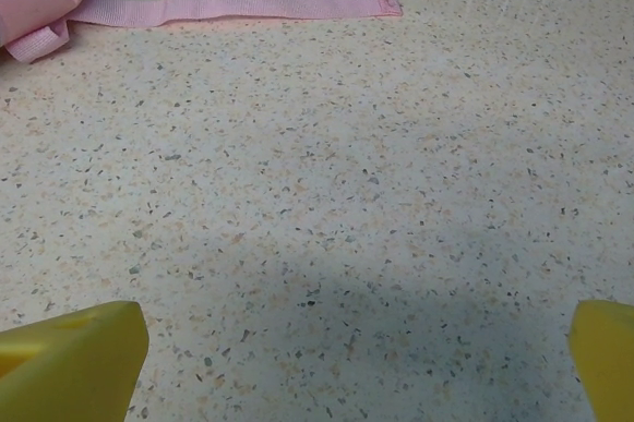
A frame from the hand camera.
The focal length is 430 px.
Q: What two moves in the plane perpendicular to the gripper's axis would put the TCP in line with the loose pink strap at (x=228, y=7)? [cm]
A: Left by 8.9 centimetres, up by 3.9 centimetres
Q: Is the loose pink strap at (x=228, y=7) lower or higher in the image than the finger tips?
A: Higher
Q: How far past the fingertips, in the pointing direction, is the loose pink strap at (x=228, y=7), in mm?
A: ~249 millimetres
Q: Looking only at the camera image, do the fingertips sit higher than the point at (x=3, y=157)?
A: No
